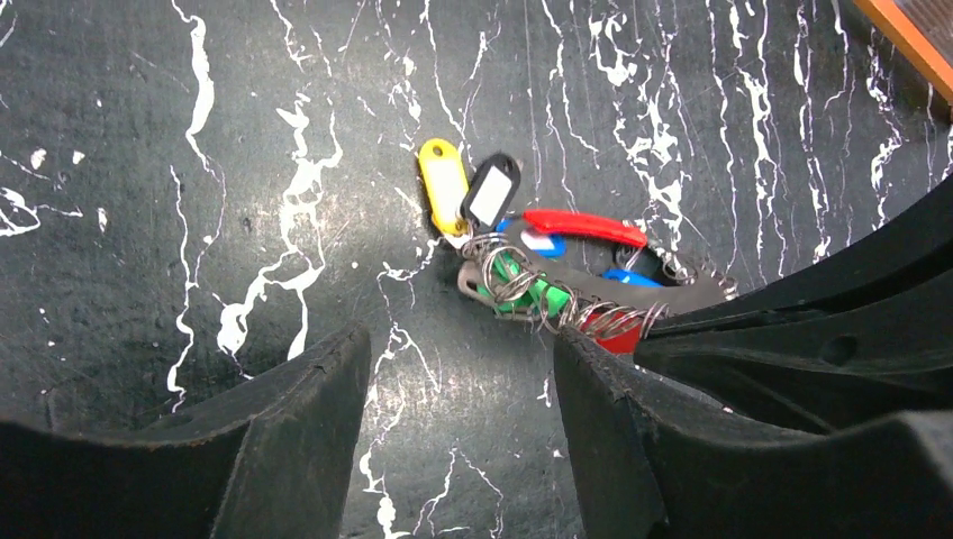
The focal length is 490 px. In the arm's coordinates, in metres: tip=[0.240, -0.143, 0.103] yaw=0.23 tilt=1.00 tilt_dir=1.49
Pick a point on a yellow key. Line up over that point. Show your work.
Yellow key: at (442, 165)
Going straight down, the gripper lands at: (382, 321)
Gap right in the image ≈ 0.027 m
Gap up in the image ≈ 0.075 m
Image right, in the arm's axes = (cos(yaw), sin(yaw)) = (cos(0.23), sin(0.23)) = (0.974, 0.228)
Image up, in the arm's axes = (-sin(yaw), cos(yaw)) = (-0.228, 0.974)
Move = gap right × image right + gap up × image up = 0.027 × (0.974, 0.228) + 0.075 × (-0.228, 0.974) = (0.009, 0.079) m
Goal = tip + move = (0.240, -0.143) + (0.009, 0.079) = (0.249, -0.064) m
Length of the move = √(0.009² + 0.079²) = 0.080 m
Lined up to begin with (within 0.02 m)? 0.080 ≥ 0.02, so no
